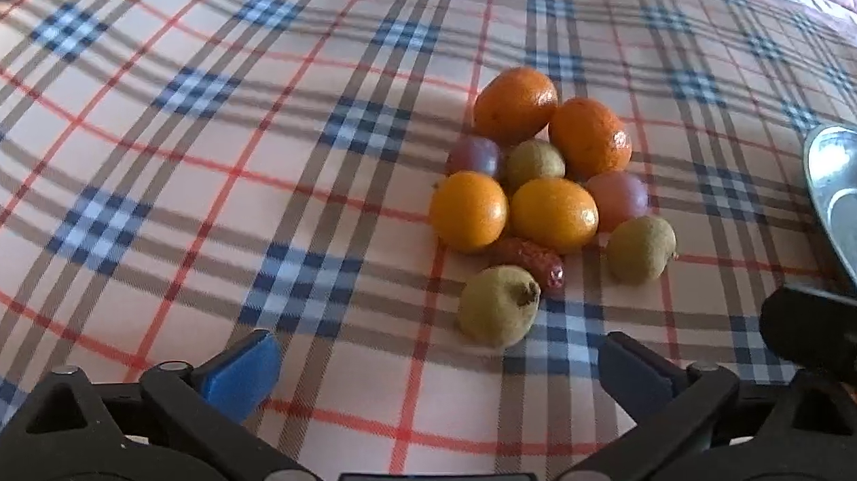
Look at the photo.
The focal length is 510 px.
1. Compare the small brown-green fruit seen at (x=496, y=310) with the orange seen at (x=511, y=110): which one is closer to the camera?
the small brown-green fruit
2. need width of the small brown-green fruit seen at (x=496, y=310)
2.7 centimeters
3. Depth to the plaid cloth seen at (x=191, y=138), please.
22.9 centimeters
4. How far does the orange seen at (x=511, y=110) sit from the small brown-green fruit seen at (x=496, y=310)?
10.6 centimeters
